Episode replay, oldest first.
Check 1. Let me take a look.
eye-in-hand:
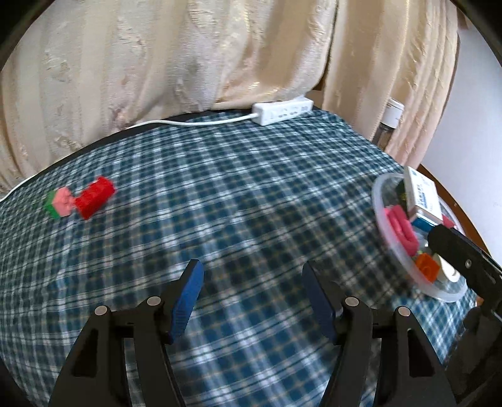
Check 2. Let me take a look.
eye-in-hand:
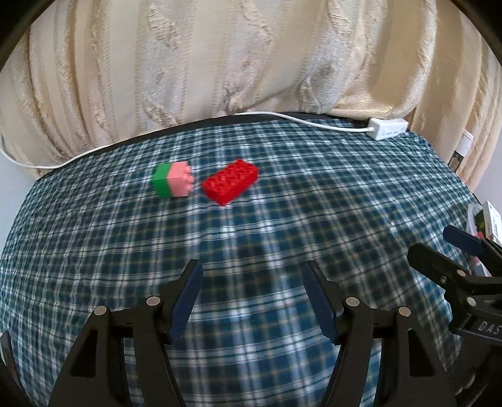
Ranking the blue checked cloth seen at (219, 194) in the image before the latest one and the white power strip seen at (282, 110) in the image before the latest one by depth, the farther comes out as the white power strip.
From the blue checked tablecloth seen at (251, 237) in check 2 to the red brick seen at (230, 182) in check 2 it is 67 millimetres.
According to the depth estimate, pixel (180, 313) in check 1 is 76 millimetres from the camera.
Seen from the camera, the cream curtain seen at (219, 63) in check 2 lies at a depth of 278 millimetres.
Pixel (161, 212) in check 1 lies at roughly 206 millimetres from the camera.
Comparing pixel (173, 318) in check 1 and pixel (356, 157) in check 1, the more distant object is pixel (356, 157) in check 1.
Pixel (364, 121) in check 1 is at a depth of 485 millimetres.
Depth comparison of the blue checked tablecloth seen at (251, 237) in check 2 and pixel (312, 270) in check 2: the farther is the blue checked tablecloth seen at (251, 237) in check 2.
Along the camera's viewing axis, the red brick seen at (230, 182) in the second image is 211 millimetres out.
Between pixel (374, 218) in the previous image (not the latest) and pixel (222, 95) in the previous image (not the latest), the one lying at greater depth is pixel (222, 95) in the previous image (not the latest).
